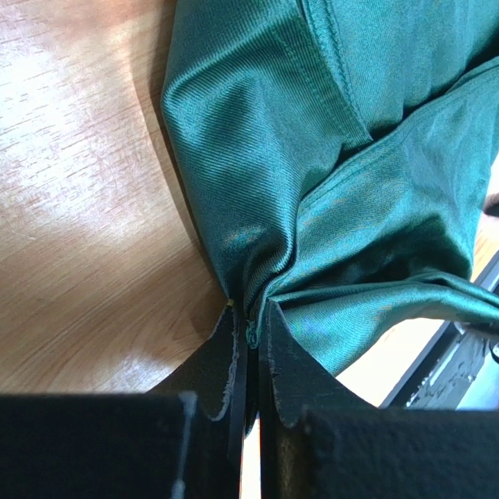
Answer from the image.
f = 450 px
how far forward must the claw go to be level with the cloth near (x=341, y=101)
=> 5.7cm from the fingertips.
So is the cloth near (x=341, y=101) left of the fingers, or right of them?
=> Confirmed: right.
